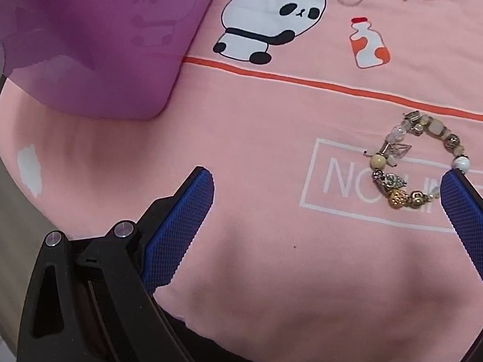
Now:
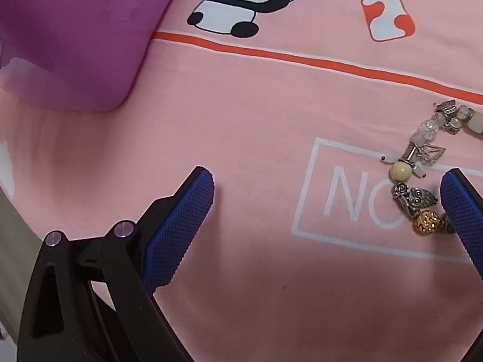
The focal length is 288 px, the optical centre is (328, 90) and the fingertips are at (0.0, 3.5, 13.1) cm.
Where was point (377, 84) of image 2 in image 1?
[361, 100]
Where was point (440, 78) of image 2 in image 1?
[408, 95]
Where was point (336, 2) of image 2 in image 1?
[330, 37]
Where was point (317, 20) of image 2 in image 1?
[316, 52]
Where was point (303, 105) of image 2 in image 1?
[306, 115]
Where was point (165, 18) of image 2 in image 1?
[193, 45]
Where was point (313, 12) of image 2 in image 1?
[312, 46]
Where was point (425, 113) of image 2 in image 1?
[396, 120]
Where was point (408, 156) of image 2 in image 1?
[383, 150]
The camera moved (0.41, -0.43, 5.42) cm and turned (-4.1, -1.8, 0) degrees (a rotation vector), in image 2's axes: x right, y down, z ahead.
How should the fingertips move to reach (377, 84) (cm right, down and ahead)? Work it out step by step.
Same point in image 1: (361, 100)
Lens distortion: small
With the camera's turn undone = (361, 100) rotated by (4.1, 1.8, 0) degrees = (370, 79)
Parallax in x = 370 - 377 = -7 px, too small to triangulate
Depth ≈ 14.6 cm
Right of the camera = (x - centre x) · depth / focal length = (377 - 328) · 14.6 / 288 = 2.5 cm
Down from the camera = (y - centre y) · depth / focal length = (84 - 90) · 14.6 / 288 = -0.3 cm
From the fingertips = (right, down, depth) - fingertips = (2.5, -0.3, 14.6) - (0.0, 3.5, 13.1) = (2.5, -3.8, 1.5) cm
If I closed now, would that point be between the fingertips? no
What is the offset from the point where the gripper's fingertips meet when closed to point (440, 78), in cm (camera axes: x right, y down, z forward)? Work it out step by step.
Same point in image 1: (408, 95)
Lens distortion: too large to triangulate
Depth ≈ 14.6 cm
Right of the camera ≈ 6.0 cm
Down from the camera ≈ -0.6 cm
From the fingertips = (right, down, depth) - fingertips = (6.0, -0.6, 14.6) - (0.0, 3.5, 13.1) = (6.0, -4.1, 1.5) cm
If I closed now, would that point be between the fingertips? no
